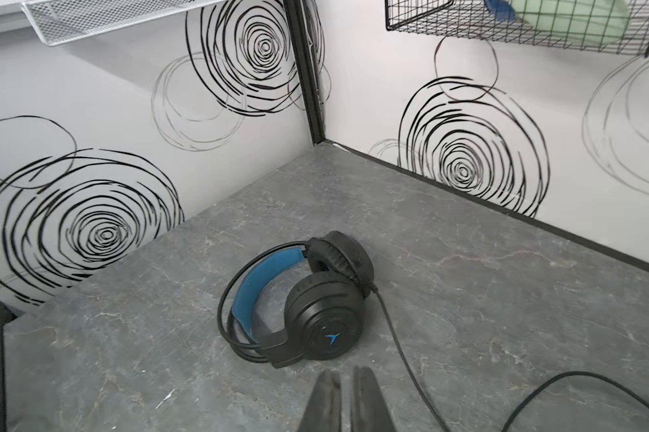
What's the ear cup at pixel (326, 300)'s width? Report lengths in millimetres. I'd estimate 90 mm.
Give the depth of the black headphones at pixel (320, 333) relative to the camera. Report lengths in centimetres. I'd say 38 cm.
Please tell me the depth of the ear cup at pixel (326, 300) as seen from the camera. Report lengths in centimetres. I'd say 37 cm.
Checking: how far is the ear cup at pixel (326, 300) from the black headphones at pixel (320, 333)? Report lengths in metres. Close to 0.04 m.
